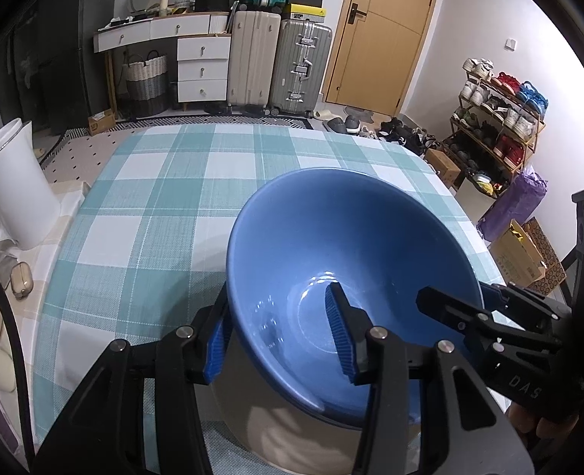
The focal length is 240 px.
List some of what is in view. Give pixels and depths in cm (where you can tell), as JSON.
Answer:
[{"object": "checked tablecloth", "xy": [156, 197], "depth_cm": 27.5}, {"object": "small beige case", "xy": [22, 281]}, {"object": "white jug", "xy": [15, 185]}, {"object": "deep bowl", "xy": [346, 235], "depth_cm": 19.5}]

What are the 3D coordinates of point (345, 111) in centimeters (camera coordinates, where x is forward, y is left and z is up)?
(191.2, -50.7, 115.6)

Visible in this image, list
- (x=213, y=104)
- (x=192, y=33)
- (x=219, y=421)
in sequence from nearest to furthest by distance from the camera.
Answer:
1. (x=219, y=421)
2. (x=192, y=33)
3. (x=213, y=104)

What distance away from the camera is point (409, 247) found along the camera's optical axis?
18.6cm

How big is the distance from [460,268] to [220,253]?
23.1 cm

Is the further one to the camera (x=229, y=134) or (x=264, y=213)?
(x=229, y=134)

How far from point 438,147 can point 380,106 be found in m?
0.89

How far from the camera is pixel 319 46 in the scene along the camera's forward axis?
45.15 inches

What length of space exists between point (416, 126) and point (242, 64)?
182.3cm

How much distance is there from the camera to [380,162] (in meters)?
0.45

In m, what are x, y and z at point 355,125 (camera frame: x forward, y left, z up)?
(1.528, -0.469, 0.809)

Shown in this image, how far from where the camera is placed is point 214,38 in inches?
39.18

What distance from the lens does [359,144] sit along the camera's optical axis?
1.567 feet

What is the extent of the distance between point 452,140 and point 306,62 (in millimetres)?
1250

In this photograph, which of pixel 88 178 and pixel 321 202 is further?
pixel 88 178

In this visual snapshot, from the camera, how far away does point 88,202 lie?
0.24 metres

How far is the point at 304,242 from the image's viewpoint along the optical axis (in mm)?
180

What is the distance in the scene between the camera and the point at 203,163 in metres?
0.34
